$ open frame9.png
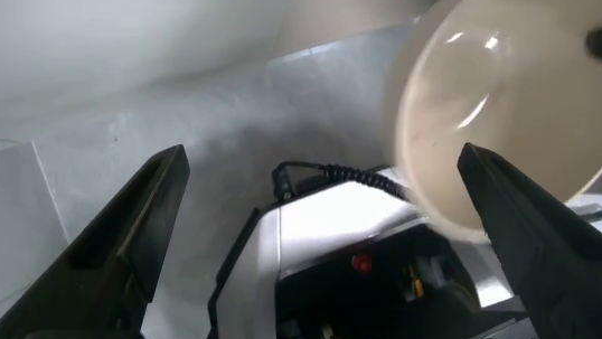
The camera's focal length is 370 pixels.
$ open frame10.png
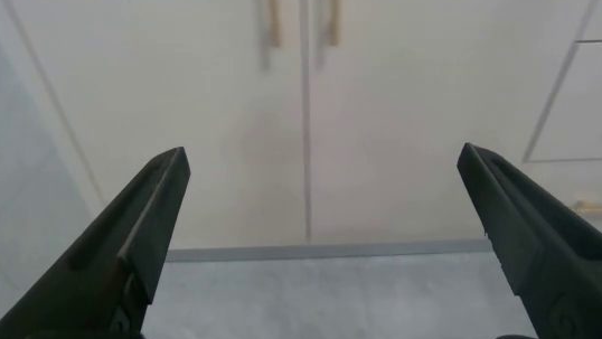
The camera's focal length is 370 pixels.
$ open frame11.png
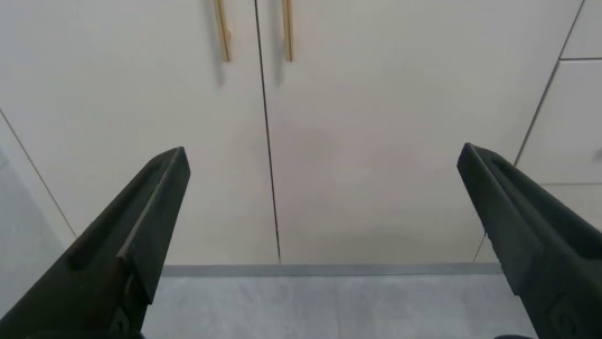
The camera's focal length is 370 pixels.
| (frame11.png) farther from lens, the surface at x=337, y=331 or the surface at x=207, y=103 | The surface at x=337, y=331. |
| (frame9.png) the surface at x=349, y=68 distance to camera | 29.7 in. |
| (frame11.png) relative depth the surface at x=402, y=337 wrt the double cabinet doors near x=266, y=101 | 8.2 in. |
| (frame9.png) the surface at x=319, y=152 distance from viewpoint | 29.6 in. |
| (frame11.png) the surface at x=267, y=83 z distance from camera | 20.2 in. |
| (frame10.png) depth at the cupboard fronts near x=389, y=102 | 23.4 in. |
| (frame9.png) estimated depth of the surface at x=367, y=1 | 25.2 in. |
